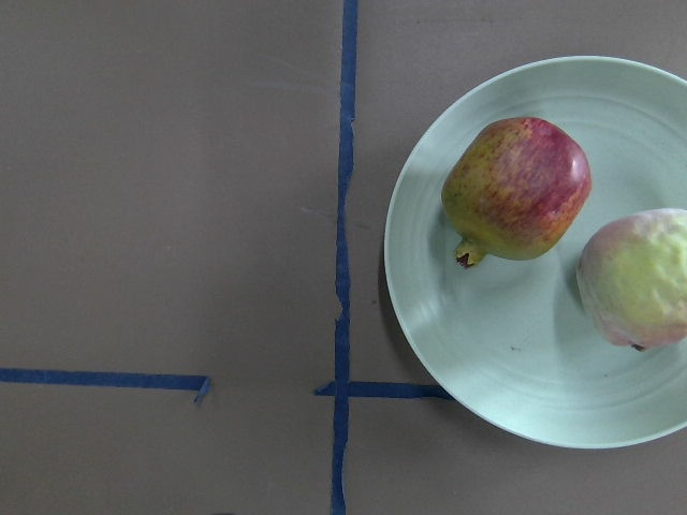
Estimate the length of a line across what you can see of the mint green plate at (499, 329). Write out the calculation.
True size ≈ 22.0 cm
Opposite edges: (535, 63), (535, 440)
Size in the image = 440 - 63 = 377 px
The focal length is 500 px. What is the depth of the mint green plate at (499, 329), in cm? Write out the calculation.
Depth = focal length * true size / size in the image = 500 * 22.0 / 377 = 29.2 cm
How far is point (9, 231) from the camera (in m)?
0.356
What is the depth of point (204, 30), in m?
0.347
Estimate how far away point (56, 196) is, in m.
0.354
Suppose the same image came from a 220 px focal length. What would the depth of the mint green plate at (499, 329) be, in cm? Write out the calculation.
Depth = focal length * true size / size in the image = 220 * 22.0 / 377 = 12.8 cm
